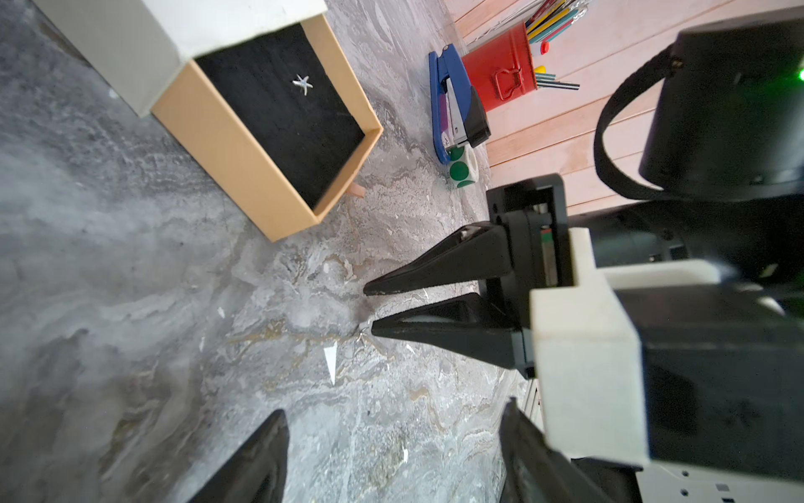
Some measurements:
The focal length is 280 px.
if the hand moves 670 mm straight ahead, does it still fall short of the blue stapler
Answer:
No.
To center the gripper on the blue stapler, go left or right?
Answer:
right
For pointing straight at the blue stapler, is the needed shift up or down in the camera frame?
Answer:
up
